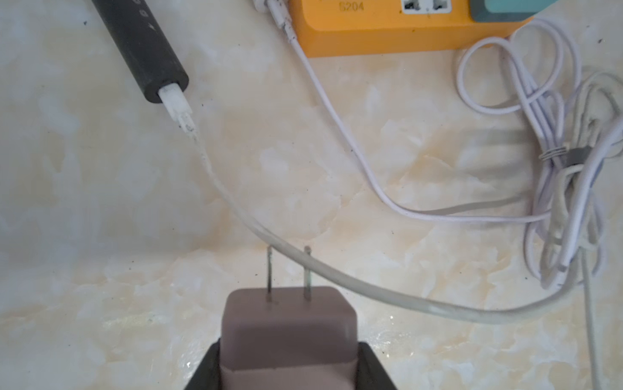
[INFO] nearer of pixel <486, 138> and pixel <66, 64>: pixel <66, 64>
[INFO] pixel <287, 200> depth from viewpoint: 187 mm
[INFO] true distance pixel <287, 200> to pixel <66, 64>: 148 mm
